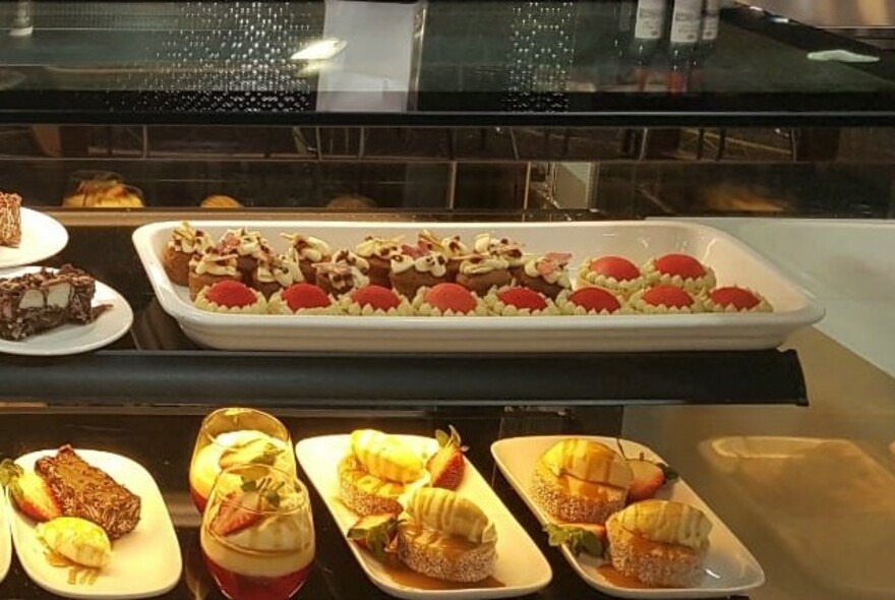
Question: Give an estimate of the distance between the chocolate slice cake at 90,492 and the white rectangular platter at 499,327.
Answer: ~0.4 m

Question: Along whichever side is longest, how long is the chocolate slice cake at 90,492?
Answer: ~0.1 m

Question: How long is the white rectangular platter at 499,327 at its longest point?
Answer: ~0.5 m

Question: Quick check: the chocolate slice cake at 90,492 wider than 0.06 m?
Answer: no

